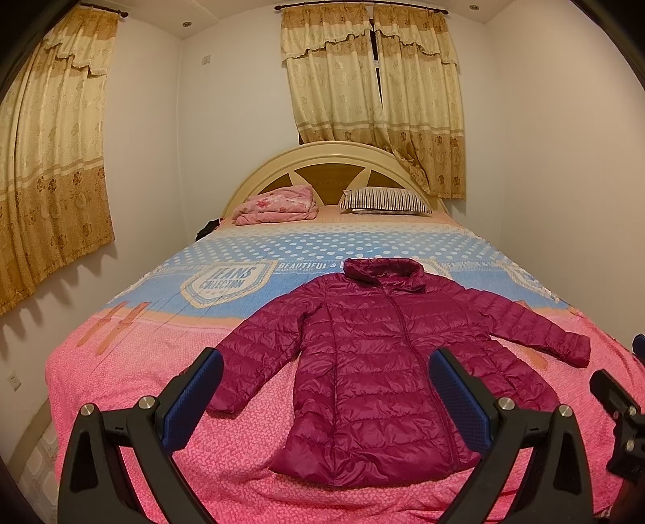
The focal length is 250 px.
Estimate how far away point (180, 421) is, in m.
0.066
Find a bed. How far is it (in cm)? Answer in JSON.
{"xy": [121, 363], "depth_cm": 39.0}
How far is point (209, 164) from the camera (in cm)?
189.5
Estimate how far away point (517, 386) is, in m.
0.304
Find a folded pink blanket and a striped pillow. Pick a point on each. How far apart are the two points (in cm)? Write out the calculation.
Folded pink blanket: pixel (278, 204), depth ≈ 157.8 cm
Striped pillow: pixel (383, 201), depth ≈ 162.7 cm
Difference in the image plane ≈ 71.3 cm
Depth difference = 162.7 - 157.8 = 4.9 cm
Straight-line distance = sqrt(difference in the image plane^2 + depth difference^2) = sqrt(71.3^2 + 4.9^2) = 71.5 cm
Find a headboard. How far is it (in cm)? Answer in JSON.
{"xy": [323, 161], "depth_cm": 182.6}
